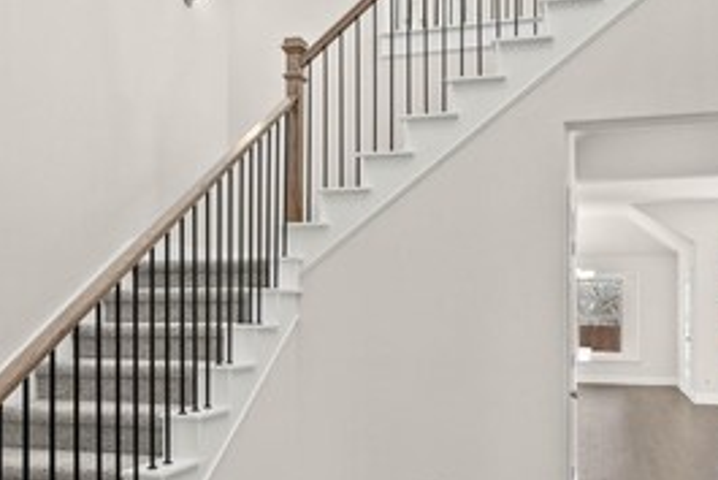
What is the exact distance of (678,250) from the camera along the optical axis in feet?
36.4

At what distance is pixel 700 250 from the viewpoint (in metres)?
10.2

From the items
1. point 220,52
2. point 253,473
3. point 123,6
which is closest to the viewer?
point 253,473

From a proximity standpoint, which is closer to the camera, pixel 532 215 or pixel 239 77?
pixel 532 215

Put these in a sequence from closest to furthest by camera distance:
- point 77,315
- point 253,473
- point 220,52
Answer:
point 77,315, point 253,473, point 220,52

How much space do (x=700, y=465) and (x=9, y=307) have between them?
5370mm

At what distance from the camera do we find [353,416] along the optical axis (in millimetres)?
4045

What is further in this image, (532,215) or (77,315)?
(532,215)

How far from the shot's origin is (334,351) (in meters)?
4.10

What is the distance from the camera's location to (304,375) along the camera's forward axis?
414 centimetres

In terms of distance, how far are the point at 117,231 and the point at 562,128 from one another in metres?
2.49

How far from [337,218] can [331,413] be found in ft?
3.41

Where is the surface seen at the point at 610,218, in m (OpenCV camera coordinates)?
(3.74, -0.30, 11.28)

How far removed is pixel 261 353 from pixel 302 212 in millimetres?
904

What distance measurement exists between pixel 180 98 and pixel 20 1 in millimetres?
1380

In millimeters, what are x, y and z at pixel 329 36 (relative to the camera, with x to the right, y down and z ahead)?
(-146, -1075, 4299)

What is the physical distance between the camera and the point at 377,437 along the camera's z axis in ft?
13.1

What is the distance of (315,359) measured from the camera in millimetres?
4129

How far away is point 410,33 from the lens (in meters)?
5.14

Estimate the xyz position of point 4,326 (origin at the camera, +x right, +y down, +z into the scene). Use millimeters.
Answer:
(-1616, 412, 3653)

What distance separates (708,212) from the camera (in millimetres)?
10195

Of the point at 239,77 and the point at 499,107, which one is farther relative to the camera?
the point at 239,77

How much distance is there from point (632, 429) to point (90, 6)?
6547mm
